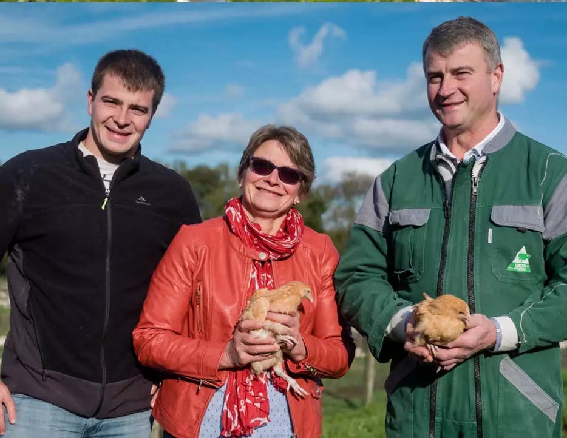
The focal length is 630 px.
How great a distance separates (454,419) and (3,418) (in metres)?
2.39

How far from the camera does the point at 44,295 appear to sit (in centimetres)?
350

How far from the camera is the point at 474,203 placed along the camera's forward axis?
322 centimetres

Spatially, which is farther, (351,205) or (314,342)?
(351,205)

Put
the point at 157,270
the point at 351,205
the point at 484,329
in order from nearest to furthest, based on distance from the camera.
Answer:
the point at 484,329
the point at 157,270
the point at 351,205

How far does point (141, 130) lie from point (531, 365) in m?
2.51

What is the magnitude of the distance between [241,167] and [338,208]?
34.1 ft

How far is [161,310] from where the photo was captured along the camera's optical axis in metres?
3.39

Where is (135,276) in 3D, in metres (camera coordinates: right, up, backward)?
(-0.85, -0.33, -3.60)

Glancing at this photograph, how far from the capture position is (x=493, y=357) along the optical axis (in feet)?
10.1

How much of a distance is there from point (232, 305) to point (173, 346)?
14.7 inches

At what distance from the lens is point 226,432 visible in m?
3.26

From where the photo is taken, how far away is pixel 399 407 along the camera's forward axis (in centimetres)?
333

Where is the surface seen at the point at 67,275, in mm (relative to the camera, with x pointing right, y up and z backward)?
(-1203, -315, -3490)

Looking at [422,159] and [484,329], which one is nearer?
[484,329]

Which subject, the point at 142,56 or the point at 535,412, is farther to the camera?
the point at 142,56

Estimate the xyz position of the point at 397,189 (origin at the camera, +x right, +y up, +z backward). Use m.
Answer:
(0.64, 0.17, -3.52)

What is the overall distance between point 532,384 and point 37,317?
2648 mm

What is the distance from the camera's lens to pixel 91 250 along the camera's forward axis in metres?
3.50

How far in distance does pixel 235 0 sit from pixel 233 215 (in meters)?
4.09

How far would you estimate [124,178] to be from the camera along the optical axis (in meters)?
3.70

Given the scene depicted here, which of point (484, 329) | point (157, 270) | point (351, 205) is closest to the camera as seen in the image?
point (484, 329)

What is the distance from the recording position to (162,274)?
136 inches
